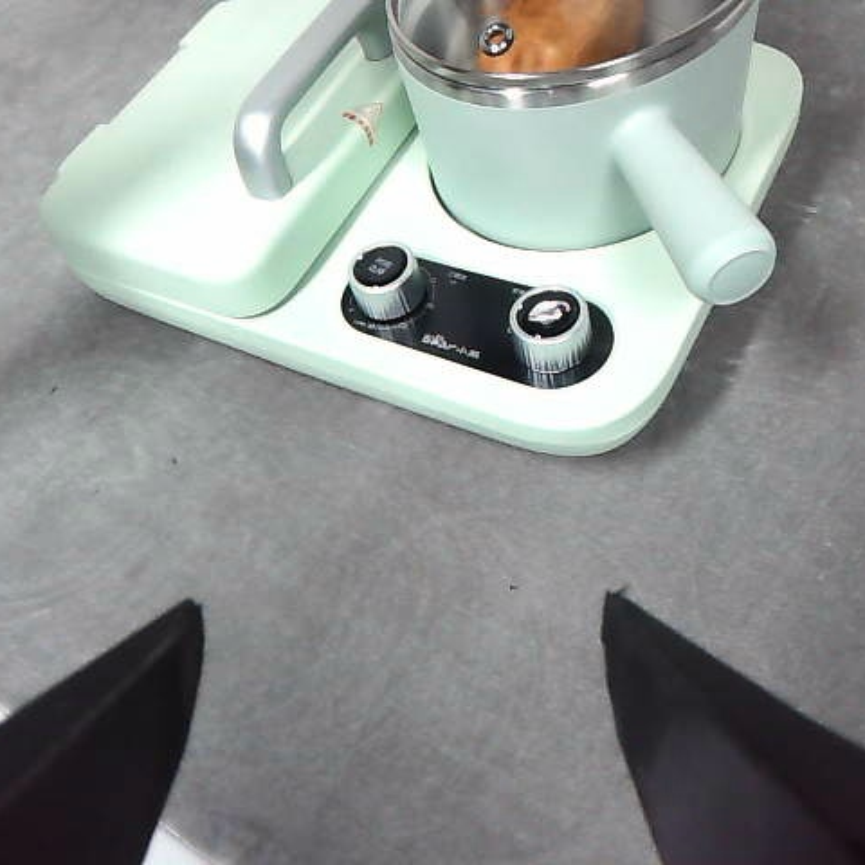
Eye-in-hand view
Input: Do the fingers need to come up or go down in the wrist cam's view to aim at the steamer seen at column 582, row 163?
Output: Up.
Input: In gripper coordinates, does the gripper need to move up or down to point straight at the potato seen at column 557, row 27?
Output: Up.
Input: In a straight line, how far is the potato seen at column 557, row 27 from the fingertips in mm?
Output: Around 298 mm.
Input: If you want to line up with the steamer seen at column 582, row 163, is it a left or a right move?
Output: Right.
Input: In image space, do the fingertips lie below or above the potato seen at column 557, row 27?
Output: Below.
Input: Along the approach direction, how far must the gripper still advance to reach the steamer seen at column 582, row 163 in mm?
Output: Around 242 mm.
